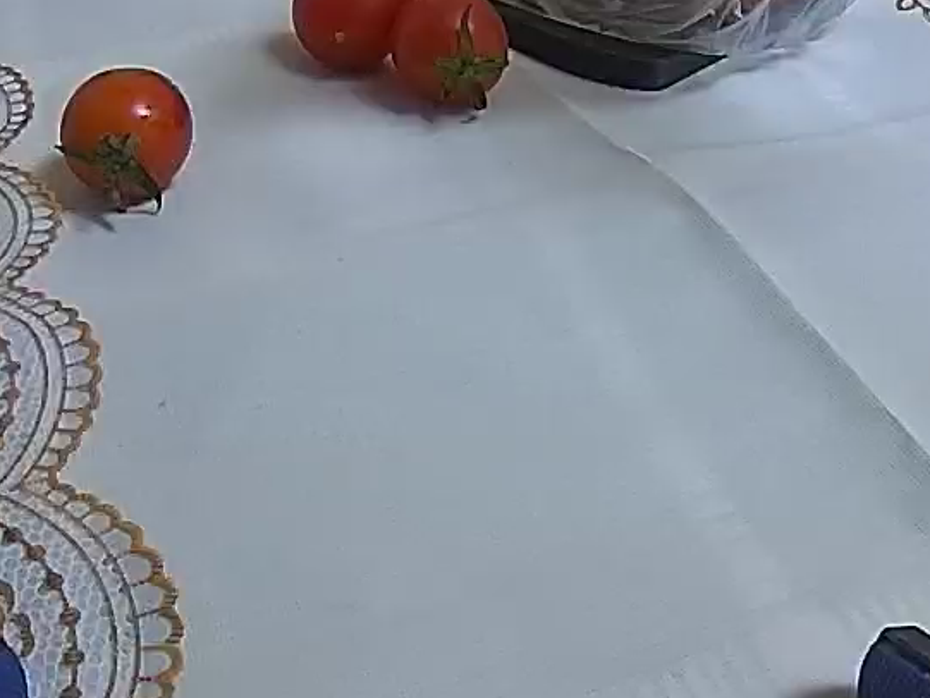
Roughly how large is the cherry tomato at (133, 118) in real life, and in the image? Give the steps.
Real size: about 2.6 cm
Opposite edges: (90, 188), (162, 75)
Size in pixels = sqrt((162 - 90)^2 + (188 - 75)^2) = 134 px
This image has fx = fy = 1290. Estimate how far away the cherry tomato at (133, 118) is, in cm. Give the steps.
Depth = focal length * real size / size in pixels = 1290 * 2.6 / 134 = 25.0 cm
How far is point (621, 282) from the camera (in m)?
0.224
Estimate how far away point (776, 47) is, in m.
0.296
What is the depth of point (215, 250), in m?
0.232
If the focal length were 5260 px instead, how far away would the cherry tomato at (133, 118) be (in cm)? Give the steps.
Depth = focal length * real size / size in pixels = 5260 * 2.6 / 134 = 102.1 cm
